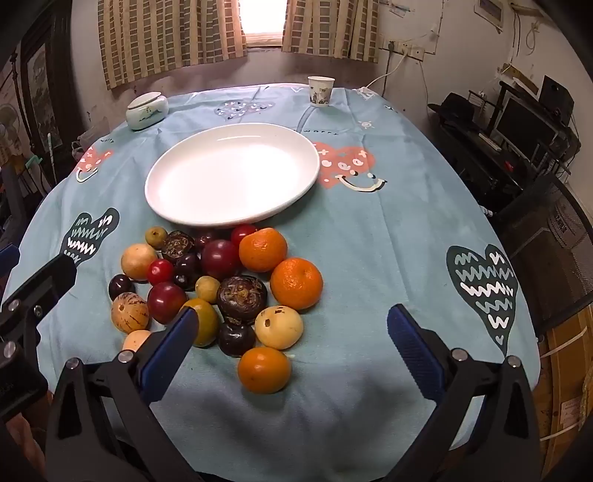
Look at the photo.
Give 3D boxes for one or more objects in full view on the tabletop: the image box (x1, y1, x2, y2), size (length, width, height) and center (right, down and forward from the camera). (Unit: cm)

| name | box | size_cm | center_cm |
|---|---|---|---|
| pale yellow fruit | [121, 243, 158, 281] | [4.0, 3.7, 2.6] | [-17.2, 2.5, 20.7] |

